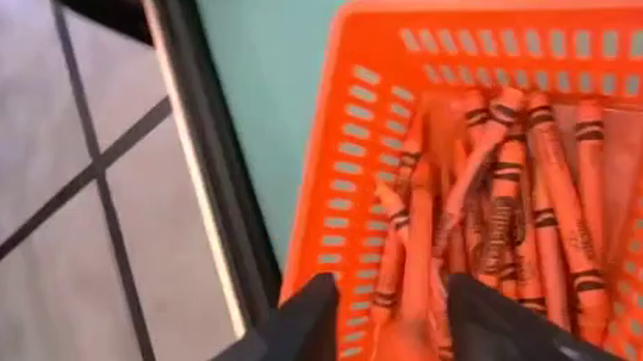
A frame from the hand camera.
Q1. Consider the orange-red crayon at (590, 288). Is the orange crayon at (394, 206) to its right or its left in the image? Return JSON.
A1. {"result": "left"}

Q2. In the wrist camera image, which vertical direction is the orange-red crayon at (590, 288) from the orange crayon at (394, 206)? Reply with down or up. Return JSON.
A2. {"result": "down"}

